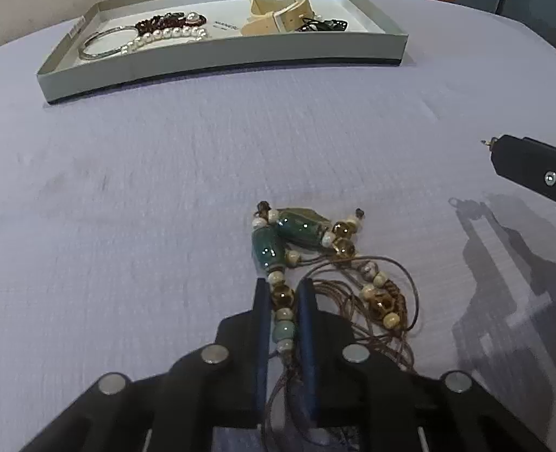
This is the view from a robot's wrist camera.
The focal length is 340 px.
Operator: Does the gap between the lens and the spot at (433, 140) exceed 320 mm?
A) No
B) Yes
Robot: A) No
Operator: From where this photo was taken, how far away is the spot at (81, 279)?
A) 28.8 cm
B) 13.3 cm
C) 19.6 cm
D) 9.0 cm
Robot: B) 13.3 cm
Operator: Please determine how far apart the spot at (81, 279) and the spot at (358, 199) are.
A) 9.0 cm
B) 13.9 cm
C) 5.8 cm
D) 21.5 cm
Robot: B) 13.9 cm
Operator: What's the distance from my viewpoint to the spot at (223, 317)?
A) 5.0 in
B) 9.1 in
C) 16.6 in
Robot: A) 5.0 in
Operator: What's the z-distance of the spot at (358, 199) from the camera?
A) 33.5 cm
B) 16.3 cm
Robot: B) 16.3 cm
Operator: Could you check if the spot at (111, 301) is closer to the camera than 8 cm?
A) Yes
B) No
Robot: B) No
